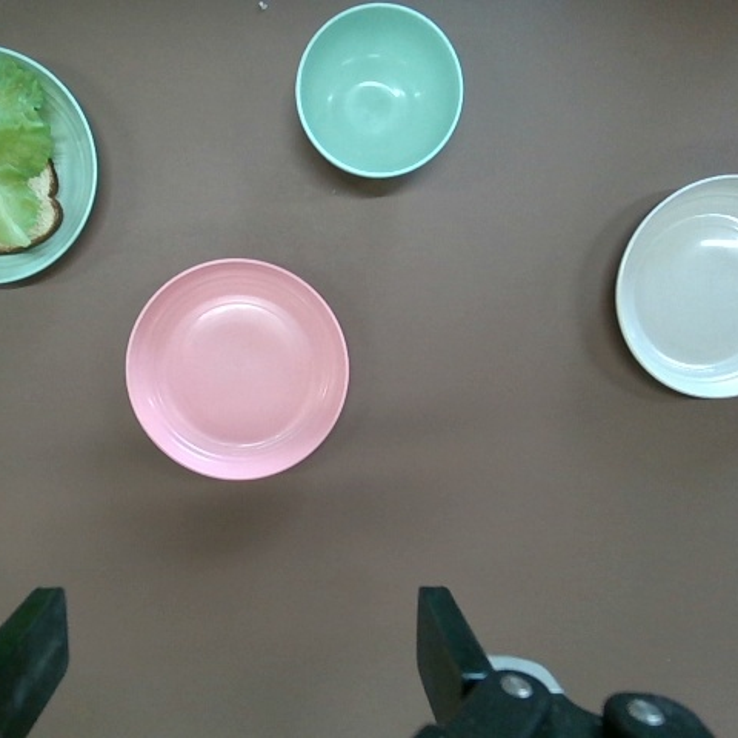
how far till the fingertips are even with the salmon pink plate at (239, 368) 39.0 centimeters from the fingertips.
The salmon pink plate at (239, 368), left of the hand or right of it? Going by the photo, left.
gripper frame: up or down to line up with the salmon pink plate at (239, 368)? Move the gripper up.
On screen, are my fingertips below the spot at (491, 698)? No.
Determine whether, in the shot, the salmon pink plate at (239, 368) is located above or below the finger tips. The salmon pink plate at (239, 368) appears above the finger tips in the shot.
